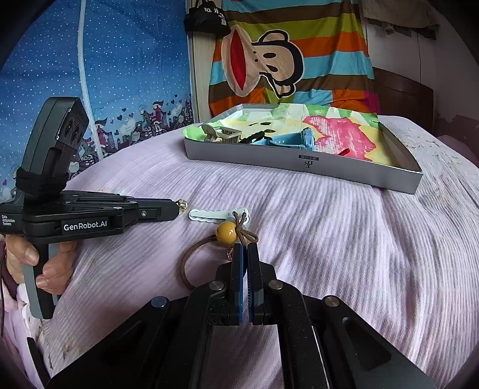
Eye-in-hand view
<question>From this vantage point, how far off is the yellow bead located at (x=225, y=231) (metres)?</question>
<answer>Approximately 0.141 metres</answer>
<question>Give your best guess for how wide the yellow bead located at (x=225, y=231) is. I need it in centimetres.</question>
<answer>Approximately 1.6 centimetres</answer>
